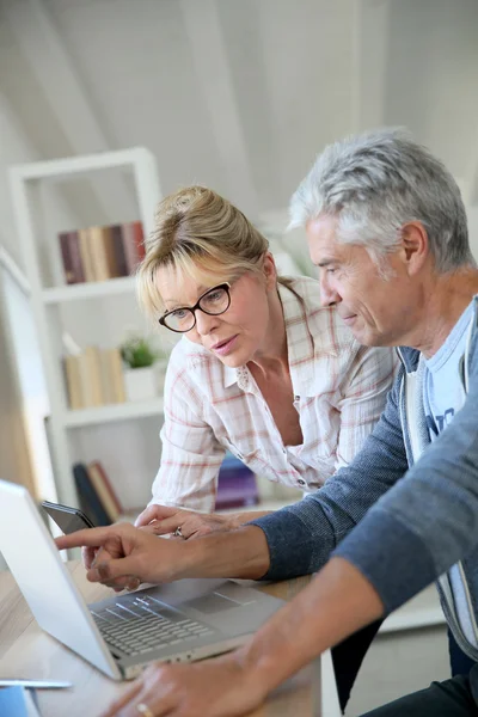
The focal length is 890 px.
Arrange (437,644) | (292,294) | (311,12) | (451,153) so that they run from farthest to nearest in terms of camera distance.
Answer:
1. (451,153)
2. (311,12)
3. (437,644)
4. (292,294)

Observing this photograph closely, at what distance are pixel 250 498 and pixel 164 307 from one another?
2170mm

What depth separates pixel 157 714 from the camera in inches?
33.2

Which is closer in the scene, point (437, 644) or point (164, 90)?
point (437, 644)

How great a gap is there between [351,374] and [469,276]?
56cm

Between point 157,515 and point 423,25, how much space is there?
3.69m

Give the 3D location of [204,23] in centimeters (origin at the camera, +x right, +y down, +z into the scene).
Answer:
(-16, -158, 418)

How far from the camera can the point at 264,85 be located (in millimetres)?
4750

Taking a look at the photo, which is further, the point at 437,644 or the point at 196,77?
the point at 196,77

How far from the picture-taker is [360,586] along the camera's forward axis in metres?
0.89

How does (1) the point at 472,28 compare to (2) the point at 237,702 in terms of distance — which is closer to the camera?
(2) the point at 237,702

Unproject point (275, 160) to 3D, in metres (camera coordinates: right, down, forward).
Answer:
(0.22, -1.19, 5.32)

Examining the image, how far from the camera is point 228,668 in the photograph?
0.89m

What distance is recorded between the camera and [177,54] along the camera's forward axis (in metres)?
4.30

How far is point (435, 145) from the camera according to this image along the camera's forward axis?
17.4 ft

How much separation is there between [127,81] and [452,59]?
69.2 inches

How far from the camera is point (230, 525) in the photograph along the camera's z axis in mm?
1632

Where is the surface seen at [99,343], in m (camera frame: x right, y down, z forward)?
(-0.75, -0.08, 4.79)

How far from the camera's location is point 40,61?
4168 mm

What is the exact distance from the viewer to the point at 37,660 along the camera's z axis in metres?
1.20

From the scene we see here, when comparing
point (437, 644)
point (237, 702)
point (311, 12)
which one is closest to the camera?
point (237, 702)

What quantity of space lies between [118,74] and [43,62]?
384 millimetres

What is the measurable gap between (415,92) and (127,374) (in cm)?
252
